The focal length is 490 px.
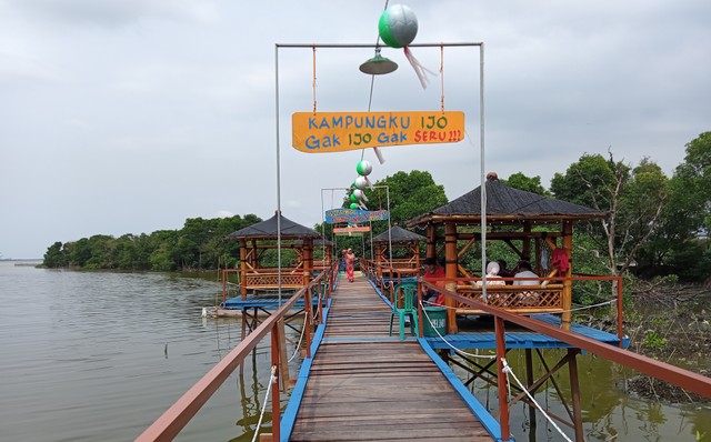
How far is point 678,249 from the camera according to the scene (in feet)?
112

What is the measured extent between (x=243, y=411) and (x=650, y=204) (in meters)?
28.7

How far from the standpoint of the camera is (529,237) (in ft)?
33.7

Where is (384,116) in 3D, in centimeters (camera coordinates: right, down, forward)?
(41, -147, 679)

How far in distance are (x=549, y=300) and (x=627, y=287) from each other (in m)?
14.5

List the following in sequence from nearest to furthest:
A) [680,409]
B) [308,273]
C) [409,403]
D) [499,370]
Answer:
[499,370] → [409,403] → [680,409] → [308,273]

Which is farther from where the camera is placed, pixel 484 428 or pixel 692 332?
pixel 692 332

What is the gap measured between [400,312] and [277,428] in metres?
4.85

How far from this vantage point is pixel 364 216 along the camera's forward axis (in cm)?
1991

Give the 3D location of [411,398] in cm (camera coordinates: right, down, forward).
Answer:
(62, 197, 538)

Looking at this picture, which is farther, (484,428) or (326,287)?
(326,287)

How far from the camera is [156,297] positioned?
41000 mm

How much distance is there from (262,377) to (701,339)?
572 inches

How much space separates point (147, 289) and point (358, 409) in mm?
48739

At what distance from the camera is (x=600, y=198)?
3581cm

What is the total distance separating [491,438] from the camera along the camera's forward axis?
13.8ft

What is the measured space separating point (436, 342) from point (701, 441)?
6141mm

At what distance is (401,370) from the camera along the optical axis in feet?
21.5

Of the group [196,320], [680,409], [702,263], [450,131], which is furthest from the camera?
[702,263]

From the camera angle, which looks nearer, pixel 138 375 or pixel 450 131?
pixel 450 131

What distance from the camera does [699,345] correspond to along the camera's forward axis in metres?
15.9

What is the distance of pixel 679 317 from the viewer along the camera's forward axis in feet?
74.2

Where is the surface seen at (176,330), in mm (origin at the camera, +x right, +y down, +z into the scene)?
(-8982, 5478, 24281)
